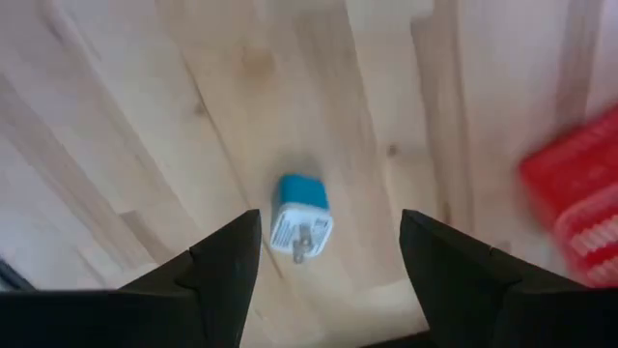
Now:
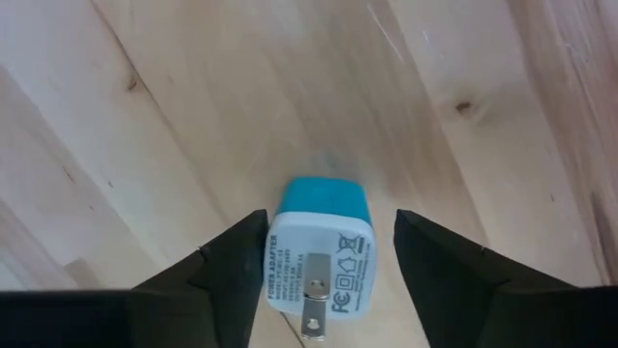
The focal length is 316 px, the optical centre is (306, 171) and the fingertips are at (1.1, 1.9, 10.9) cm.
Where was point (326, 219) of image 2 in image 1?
[309, 208]
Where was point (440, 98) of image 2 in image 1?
[382, 143]
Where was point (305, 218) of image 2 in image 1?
[299, 206]
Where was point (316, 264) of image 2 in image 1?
[302, 231]
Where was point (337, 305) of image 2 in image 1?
[308, 250]
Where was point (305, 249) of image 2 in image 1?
[298, 223]
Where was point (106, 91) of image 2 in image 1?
[178, 112]
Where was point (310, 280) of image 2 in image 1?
[297, 238]
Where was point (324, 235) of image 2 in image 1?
[308, 217]
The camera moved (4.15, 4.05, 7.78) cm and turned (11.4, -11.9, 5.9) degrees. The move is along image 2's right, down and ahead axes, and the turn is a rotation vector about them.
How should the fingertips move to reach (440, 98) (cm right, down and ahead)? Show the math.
Same point in image 1: (382, 143)
Lens distortion: small
Without the rotation = (382, 143) rotated by (-11.4, 11.9, -5.9) degrees = (456, 195)
Shift in y = 195 − 98 = 97 px
Pixels from centre = 195 − 171 = 24 px
Depth = (focal length × move down − pixels from centre × move ahead) / shift = (316 × 4.05 − 24 × 7.78) / 97 = (1279.8 − 186.72) / 97 = 1093.08 / 97 = 11.3 cm
Right of the camera = (x − centre x) × depth / focal length = (440 − 306) × 11.3 / 316 = 4.8 cm
Down from the camera = (y − centre y) × depth / focal length = (98 − 171) × 11.3 / 316 = -2.6 cm
From the fingertips = (right, down, depth) − fingertips = (4.8, -2.6, 11.3) − (1.1, 1.9, 10.9) = (3.7, -4.5, 0.4) cm
If I closed now, would that point be between the fingertips? no
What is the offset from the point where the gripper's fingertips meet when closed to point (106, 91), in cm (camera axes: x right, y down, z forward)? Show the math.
Same point in image 1: (178, 112)
Lens distortion: small
Without the rotation = (178, 112) rotated by (-11.4, 11.9, -5.9) degrees = (249, 186)
Shift in x = 249 − 106 = 143 px
Pixels from centre = 249 − 306 = -57 px
Depth = (focal length × move right − pixels from centre × move ahead) / shift = (316 × 4.15 − (-57) × 7.78) / 143 = (1311.4 − (-443.46)) / 143 = 1754.86 / 143 = 12.3 cm
Right of the camera = (x − centre x) × depth / focal length = (106 − 306) × 12.3 / 316 = -7.8 cm
Down from the camera = (y − centre y) × depth / focal length = (91 − 171) × 12.3 / 316 = -3.1 cm
From the fingertips = (right, down, depth) − fingertips = (-7.8, -3.1, 12.3) − (1.1, 1.9, 10.9) = (-8.9, -5.0, 1.4) cm
If I closed now, would that point be between the fingertips? no
